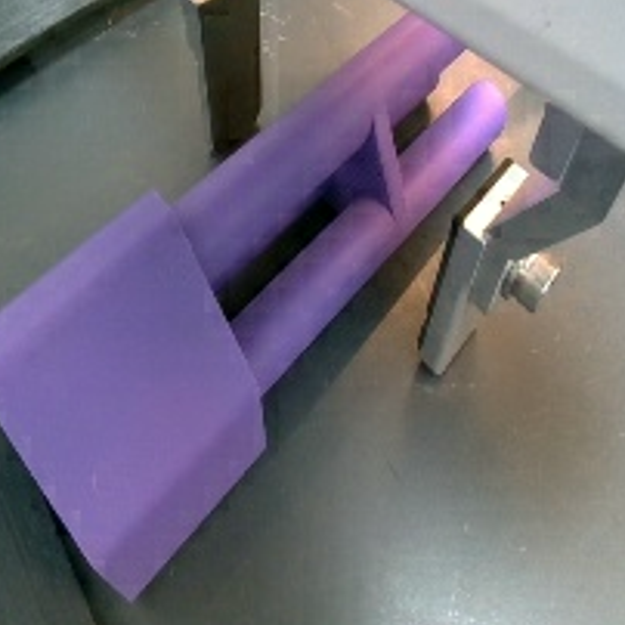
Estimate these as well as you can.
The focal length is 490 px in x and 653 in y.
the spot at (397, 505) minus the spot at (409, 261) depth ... -31 mm
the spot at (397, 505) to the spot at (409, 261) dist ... 56 mm
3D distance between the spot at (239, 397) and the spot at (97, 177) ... 100 mm
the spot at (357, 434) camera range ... 125 mm
